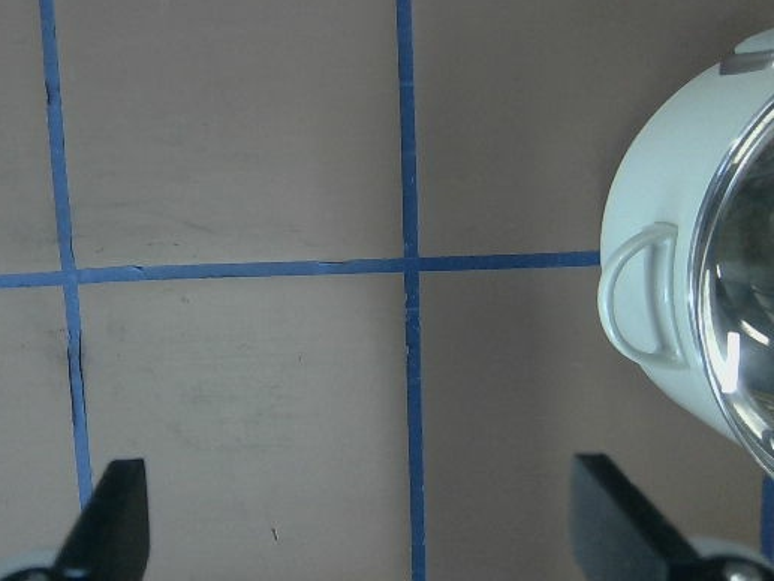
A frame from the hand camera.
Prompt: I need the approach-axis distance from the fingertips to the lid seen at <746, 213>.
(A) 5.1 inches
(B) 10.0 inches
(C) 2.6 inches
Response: B

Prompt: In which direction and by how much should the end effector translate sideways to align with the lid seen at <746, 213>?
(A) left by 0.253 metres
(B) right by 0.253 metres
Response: B

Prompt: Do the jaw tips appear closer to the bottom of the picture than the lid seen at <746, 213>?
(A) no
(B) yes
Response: B

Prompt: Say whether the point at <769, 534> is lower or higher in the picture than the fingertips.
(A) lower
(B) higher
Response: A

